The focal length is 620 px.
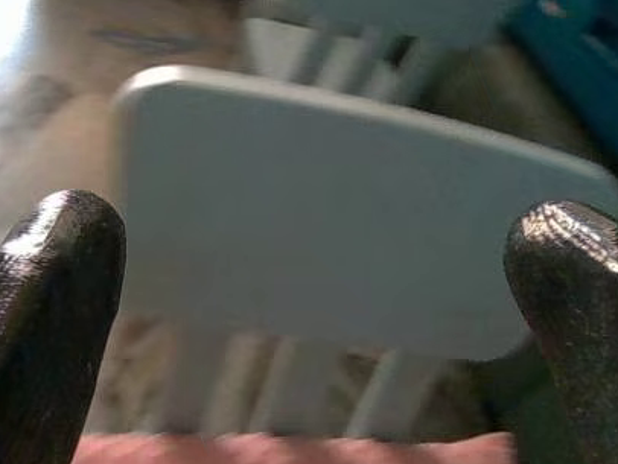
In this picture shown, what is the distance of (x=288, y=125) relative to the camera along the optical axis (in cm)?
37.5

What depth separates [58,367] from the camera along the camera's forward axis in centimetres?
7.5

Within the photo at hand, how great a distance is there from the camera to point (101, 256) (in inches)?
3.50

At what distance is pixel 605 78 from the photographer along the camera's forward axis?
0.885 metres

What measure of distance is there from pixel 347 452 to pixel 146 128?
0.330m

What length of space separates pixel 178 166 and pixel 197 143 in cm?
1.9

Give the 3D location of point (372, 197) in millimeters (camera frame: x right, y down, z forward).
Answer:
(42, -24, 415)

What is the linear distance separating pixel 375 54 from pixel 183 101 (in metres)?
0.671

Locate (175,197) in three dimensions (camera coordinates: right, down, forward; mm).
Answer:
(-85, -23, 386)

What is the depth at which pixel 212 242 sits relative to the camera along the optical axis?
413mm

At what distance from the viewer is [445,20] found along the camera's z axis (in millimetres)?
927

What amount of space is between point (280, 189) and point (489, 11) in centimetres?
67.8

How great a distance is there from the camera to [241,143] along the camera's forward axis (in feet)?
1.229

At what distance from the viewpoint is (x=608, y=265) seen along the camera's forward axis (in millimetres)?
81

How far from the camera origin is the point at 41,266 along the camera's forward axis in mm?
74

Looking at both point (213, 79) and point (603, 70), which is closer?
point (213, 79)

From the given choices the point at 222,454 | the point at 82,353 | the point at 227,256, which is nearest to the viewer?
the point at 82,353

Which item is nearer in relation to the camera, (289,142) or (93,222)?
(93,222)

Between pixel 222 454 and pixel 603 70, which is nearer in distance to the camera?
pixel 222 454

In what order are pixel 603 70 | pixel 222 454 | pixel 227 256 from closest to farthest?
pixel 227 256 → pixel 222 454 → pixel 603 70

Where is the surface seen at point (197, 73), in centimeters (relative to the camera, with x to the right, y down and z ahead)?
(-6.8, -9.7, 36.6)

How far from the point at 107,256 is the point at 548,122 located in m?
0.944
